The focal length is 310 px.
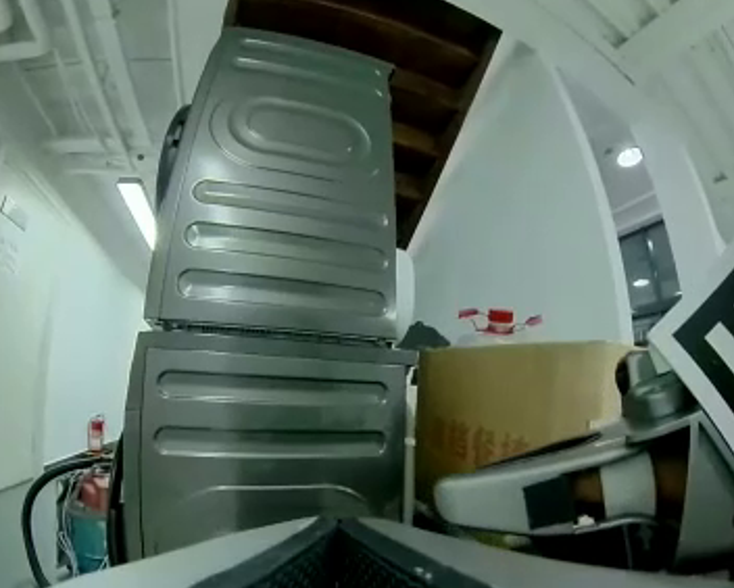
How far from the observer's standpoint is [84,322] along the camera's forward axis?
216.6 centimetres

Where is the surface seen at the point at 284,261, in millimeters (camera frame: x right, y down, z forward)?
(-147, -61, 564)

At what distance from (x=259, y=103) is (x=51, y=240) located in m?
2.293

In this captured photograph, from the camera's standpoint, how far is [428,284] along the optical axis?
202.4cm

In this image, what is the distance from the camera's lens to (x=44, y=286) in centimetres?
162.6

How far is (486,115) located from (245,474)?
1.976 metres

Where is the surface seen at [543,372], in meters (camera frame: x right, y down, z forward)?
(0.328, 0.131, 0.538)

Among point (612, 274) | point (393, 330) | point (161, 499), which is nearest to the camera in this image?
point (161, 499)

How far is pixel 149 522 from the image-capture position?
34.2 cm

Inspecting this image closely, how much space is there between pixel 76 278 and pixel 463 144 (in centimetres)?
306.1

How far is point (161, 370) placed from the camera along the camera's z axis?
0.430 metres

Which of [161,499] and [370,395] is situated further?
[370,395]

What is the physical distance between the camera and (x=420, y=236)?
2212 mm

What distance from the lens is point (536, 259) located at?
1258 millimetres

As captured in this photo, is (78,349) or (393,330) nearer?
(393,330)

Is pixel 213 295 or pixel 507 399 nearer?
pixel 213 295

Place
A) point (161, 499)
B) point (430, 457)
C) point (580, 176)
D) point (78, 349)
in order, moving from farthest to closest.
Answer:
point (78, 349), point (580, 176), point (430, 457), point (161, 499)

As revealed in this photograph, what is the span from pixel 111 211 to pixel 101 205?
22.2cm

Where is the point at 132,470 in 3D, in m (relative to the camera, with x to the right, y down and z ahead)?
(-0.371, 0.264, 0.362)

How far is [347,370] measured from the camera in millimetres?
551

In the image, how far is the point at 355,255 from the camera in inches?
24.57

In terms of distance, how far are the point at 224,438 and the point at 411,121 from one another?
5.827 feet

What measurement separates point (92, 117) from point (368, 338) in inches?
85.11
